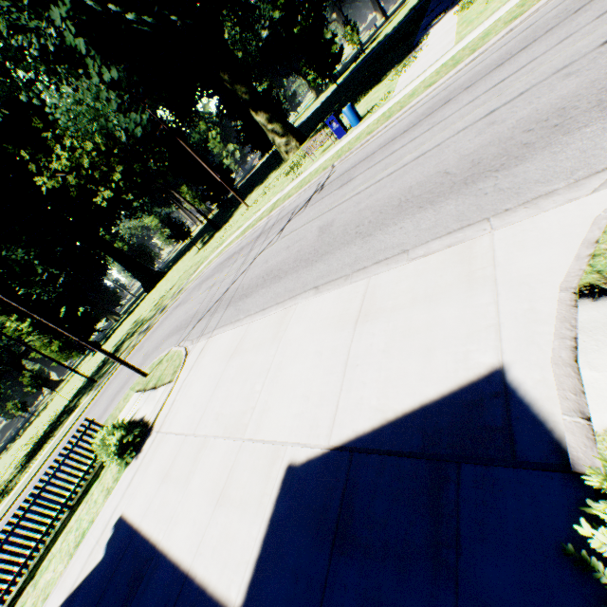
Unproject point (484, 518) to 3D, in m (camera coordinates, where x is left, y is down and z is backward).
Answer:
(-1.45, 1.73, -2.44)

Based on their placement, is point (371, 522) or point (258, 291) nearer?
point (371, 522)

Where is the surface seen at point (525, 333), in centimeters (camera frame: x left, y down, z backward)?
(-225, 30, -308)

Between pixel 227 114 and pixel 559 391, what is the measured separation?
4976 centimetres

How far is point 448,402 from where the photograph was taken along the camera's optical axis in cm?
322

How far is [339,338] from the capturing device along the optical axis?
5238 mm

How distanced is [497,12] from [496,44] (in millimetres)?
3198

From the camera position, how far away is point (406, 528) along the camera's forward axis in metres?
2.78

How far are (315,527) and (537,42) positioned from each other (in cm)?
1107

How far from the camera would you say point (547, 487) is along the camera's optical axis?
2.29 meters

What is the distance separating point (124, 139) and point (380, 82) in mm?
22964

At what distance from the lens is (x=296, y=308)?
7.23 meters

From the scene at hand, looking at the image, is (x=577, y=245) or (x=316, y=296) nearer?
(x=577, y=245)

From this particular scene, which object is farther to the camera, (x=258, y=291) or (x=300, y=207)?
(x=300, y=207)

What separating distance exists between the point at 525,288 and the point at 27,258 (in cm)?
5454

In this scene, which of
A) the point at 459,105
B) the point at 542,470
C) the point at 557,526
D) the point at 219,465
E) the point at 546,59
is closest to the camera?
the point at 557,526

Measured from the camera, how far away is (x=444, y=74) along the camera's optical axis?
10656 mm

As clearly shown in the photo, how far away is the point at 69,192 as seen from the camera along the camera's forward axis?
42.9 metres

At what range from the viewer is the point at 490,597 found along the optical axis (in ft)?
7.04

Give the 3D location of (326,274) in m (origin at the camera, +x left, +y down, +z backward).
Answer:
(-0.56, -0.70, -7.30)

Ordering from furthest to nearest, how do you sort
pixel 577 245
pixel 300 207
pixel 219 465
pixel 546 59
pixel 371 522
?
pixel 300 207 > pixel 546 59 > pixel 219 465 > pixel 577 245 > pixel 371 522

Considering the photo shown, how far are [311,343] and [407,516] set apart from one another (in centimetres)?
325

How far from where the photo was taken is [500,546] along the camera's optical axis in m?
2.27
